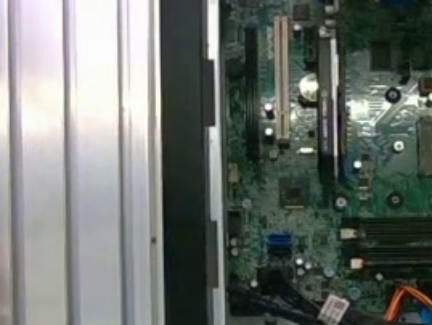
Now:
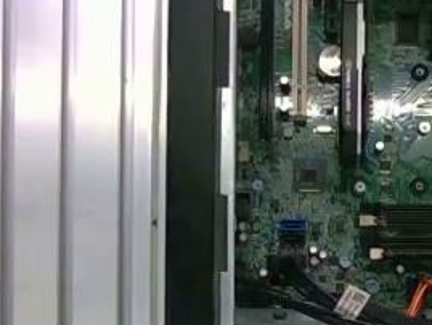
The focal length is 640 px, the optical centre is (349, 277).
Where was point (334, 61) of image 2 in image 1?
[314, 88]
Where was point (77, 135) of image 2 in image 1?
[80, 161]
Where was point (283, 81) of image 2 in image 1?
[267, 107]
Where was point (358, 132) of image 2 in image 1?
[335, 156]
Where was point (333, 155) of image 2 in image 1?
[314, 174]
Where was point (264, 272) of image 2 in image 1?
[254, 283]
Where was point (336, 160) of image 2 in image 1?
[317, 178]
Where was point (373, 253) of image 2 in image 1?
[354, 263]
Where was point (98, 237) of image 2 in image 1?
[102, 255]
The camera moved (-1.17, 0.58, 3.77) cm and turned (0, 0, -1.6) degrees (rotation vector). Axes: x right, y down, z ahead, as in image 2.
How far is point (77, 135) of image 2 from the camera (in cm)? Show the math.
Same point in image 1: (80, 161)
Lens distortion: small
Corrected for the turn = (80, 161) rotated by (0, 0, 1.6) degrees = (83, 154)
Shift in y = 154 - 135 = 19 px
Pixels from centre = 154 - 277 = -123 px
Depth = (focal length * move down - pixels from centre * move ahead) / shift = (640 * 0.58 - (-123) * 3.77) / 19 = (371.2 - (-463.71)) / 19 = 834.91 / 19 = 43.9 cm
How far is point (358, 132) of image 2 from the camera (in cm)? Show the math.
Same point in image 1: (335, 156)
Lens distortion: small
Corrected for the turn = (335, 156) rotated by (0, 0, 1.6) degrees = (338, 156)
Shift in y = 156 - 132 = 24 px
Pixels from centre = 156 - 277 = -121 px
Depth = (focal length * move down - pixels from centre * move ahead) / shift = (640 * 0.58 - (-121) * 3.77) / 24 = (371.2 - (-456.17)) / 24 = 827.37 / 24 = 34.5 cm
